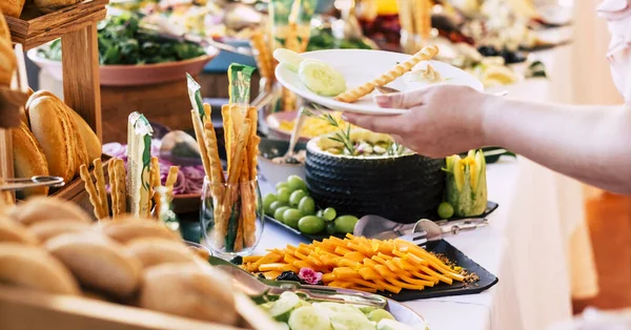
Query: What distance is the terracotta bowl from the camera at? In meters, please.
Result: 2.16 m
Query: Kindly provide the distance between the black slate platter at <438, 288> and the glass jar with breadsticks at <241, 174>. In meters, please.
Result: 0.27 m
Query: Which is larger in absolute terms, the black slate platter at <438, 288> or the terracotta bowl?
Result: the black slate platter
